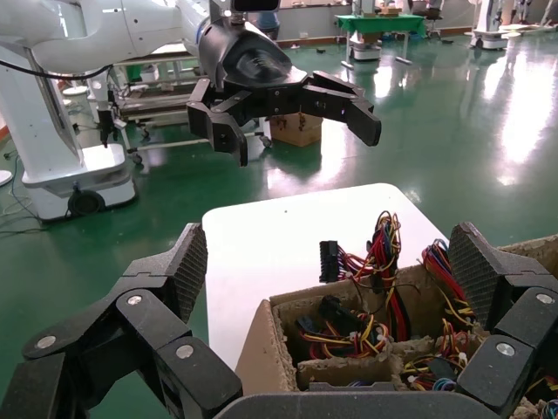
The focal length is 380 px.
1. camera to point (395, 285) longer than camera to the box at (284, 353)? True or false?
True.
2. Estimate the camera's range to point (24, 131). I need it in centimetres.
~202.0 centimetres.
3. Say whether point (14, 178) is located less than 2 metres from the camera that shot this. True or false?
False.
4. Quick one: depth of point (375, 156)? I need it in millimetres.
~2860 millimetres.
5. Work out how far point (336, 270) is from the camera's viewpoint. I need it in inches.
~16.9 inches.
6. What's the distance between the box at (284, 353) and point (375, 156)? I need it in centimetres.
~267.8 centimetres.
